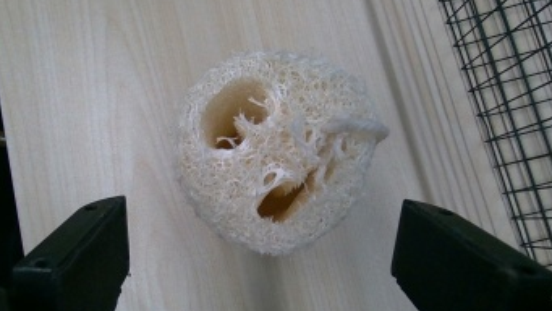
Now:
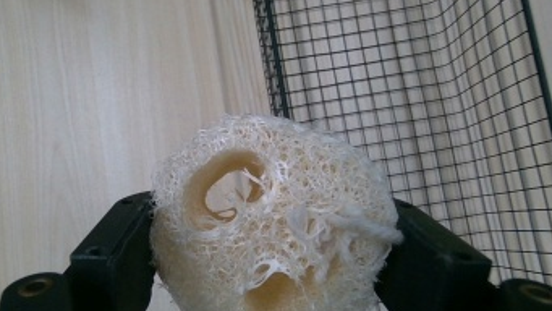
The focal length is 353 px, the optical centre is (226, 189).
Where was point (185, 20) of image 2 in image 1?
out of view
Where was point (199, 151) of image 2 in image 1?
moved
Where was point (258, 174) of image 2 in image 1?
moved
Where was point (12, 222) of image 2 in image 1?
[52, 129]
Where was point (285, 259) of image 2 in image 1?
moved
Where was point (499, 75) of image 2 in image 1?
out of view
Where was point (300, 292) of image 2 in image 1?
moved
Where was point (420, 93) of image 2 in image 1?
out of view
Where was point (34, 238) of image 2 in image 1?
[86, 148]
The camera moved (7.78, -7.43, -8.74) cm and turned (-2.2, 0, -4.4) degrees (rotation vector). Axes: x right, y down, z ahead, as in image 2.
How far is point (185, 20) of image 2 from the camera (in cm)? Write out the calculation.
Same point in image 1: out of view, so can't triangulate
Depth by eye ≈ 28.9 cm
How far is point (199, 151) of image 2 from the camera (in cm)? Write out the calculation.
Same point in image 1: it moved, so can't triangulate
Depth by eye ≈ 8.6 cm
